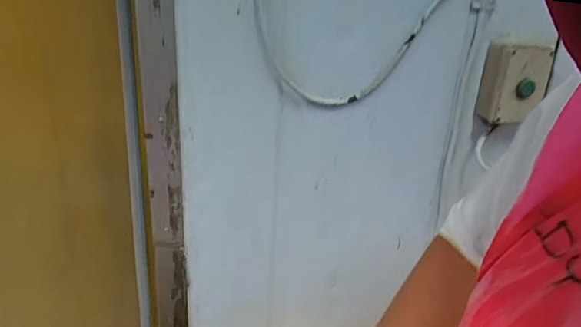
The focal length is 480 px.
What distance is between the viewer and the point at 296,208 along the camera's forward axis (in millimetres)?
811

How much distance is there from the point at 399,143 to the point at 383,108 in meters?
0.08

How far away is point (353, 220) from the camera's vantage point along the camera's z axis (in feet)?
2.81

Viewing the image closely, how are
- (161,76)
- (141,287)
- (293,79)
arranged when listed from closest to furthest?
(161,76) → (293,79) → (141,287)

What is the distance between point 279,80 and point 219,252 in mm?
320

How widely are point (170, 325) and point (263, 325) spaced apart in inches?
6.80

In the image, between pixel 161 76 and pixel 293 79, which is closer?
pixel 161 76

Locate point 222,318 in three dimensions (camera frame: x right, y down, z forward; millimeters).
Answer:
(-122, 279, 860)

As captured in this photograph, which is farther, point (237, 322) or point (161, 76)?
point (237, 322)

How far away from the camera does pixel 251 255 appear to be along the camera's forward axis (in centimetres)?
84.9

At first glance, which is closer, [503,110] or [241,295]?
[503,110]

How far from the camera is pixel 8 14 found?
84.7 cm

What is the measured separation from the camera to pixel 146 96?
0.66 metres

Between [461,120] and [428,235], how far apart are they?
0.739 ft

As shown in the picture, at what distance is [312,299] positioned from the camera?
90.1 cm

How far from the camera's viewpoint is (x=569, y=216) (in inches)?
9.49

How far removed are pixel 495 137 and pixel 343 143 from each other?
26.1 cm

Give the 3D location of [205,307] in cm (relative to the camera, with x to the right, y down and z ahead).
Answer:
(-14.9, 25.3, 84.1)

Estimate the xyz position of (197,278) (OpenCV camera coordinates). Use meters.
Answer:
(-0.159, 0.195, 0.814)

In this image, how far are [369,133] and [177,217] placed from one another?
0.33 m

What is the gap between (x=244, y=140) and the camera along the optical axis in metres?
0.77

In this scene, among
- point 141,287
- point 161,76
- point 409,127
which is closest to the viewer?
point 161,76

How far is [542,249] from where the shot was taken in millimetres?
250
